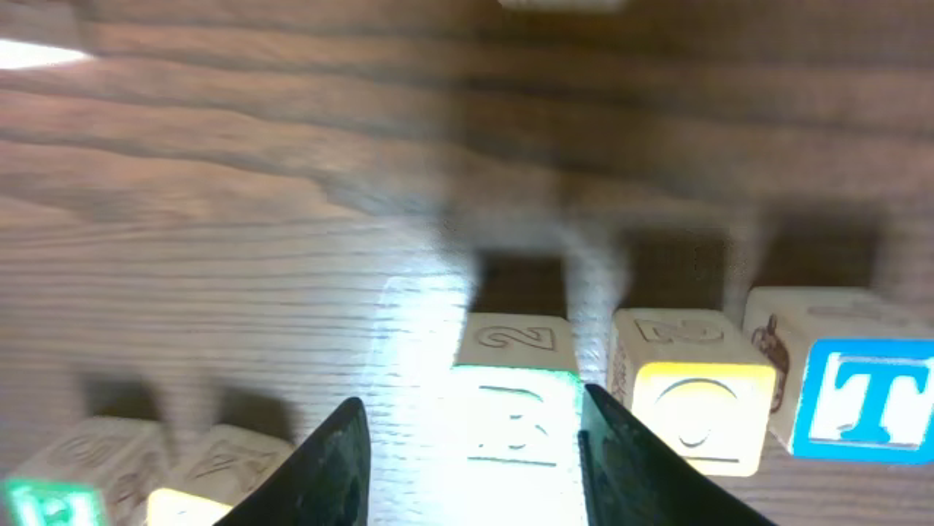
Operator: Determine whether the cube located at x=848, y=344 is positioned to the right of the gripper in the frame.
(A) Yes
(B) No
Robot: (A) Yes
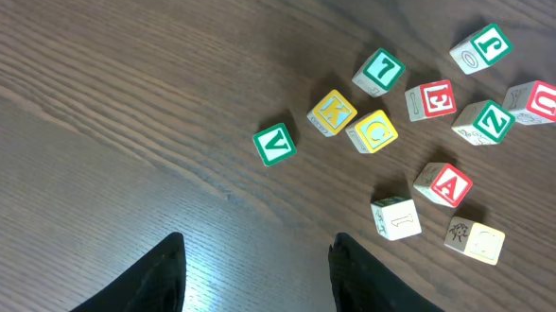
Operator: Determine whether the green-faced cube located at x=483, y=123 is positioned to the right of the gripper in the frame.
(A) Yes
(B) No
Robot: (A) Yes
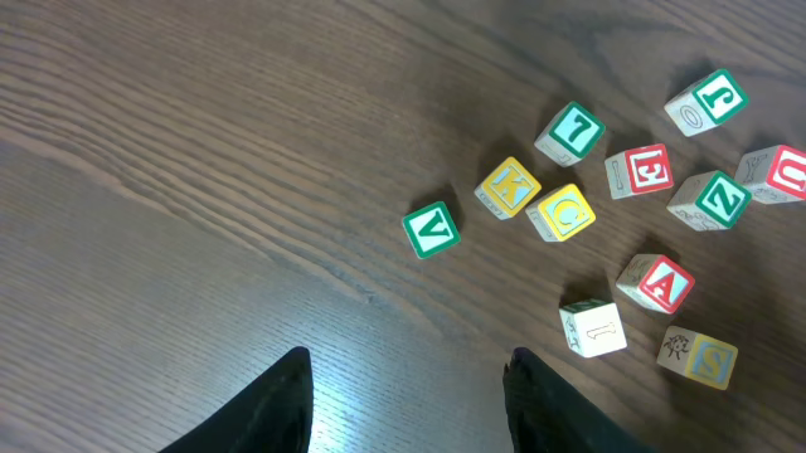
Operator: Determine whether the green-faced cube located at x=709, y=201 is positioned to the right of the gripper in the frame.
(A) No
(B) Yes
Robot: (B) Yes
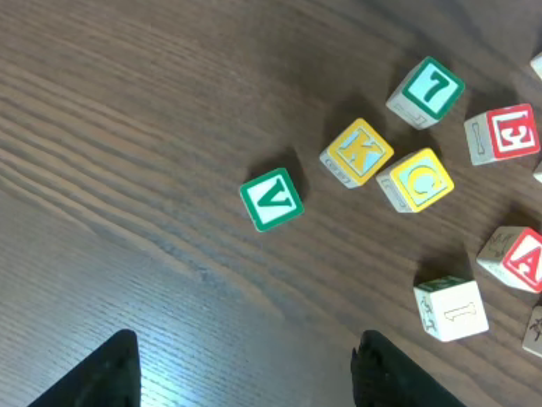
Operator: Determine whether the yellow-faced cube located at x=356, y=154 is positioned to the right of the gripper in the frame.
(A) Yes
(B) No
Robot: (A) Yes
